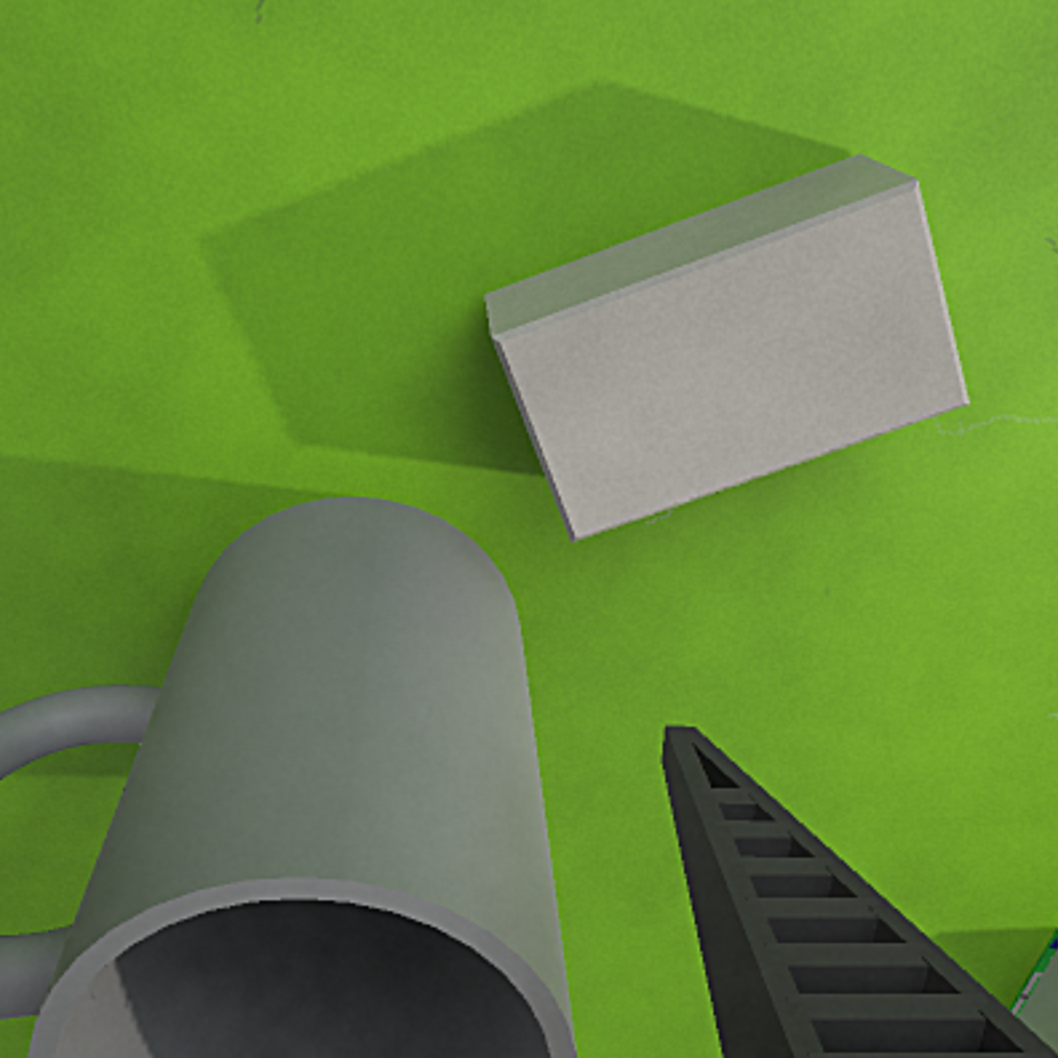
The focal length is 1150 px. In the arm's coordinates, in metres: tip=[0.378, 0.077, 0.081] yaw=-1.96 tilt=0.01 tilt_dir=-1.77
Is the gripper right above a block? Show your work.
Block: pixel (730, 343)
Going straight down, the gripper lands at: (366, 453)
Error right in the picture ≈ 0.058 m
Error up in the picture ≈ 0.030 m
Picture right, in the arm's axes = (cos(yaw), sin(yaw)) = (cos(-1.96), sin(-1.96)) = (-0.379, -0.925)
Picture up, in the arm's axes = (-sin(yaw), cos(yaw)) = (0.925, -0.379)
Move = error right × picture right + error up × picture up = 0.058 × (-0.379, -0.925) + 0.030 × (0.925, -0.379) = (0.006, -0.065) m
Goal = tip + move = (0.378, 0.077) + (0.006, -0.065) = (0.384, 0.012) m
Distance to move = √(0.006² + (-0.065)²) = 0.065 m
Lined up (within 0.02 m)? 0.065 ≥ 0.02, so no
